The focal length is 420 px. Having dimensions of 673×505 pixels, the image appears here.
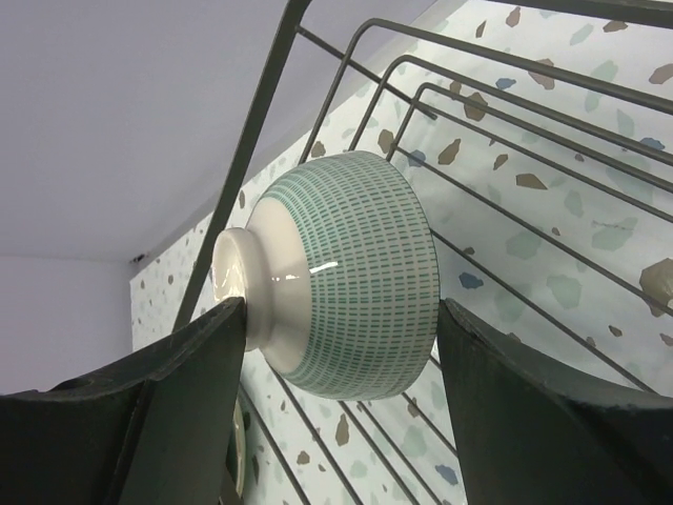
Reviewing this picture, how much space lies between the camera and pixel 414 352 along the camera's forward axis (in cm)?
13.6

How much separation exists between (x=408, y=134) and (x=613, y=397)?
250 mm

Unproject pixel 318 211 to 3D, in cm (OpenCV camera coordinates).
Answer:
(-0.9, -1.5, 13.6)

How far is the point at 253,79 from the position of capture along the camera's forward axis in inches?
13.05

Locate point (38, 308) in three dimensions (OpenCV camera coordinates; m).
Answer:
(-0.475, 0.077, 0.633)

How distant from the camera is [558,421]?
60 mm

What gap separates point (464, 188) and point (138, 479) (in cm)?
22.6

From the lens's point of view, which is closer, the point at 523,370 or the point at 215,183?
the point at 523,370

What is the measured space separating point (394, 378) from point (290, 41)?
0.538 ft

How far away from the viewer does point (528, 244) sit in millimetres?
223

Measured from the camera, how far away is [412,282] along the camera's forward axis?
13.2 centimetres

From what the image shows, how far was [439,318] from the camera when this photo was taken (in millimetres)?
136

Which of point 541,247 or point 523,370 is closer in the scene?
point 523,370

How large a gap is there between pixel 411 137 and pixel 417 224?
168mm

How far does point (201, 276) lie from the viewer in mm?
255

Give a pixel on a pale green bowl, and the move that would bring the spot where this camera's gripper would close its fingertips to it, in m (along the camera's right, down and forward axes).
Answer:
(347,274), offset (0.002, -0.013, -0.019)

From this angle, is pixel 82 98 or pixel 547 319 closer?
pixel 547 319

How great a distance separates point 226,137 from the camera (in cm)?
40.3
